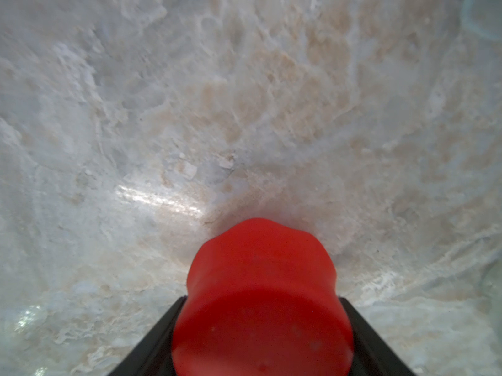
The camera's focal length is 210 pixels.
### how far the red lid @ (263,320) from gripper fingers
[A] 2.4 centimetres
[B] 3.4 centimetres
[B]

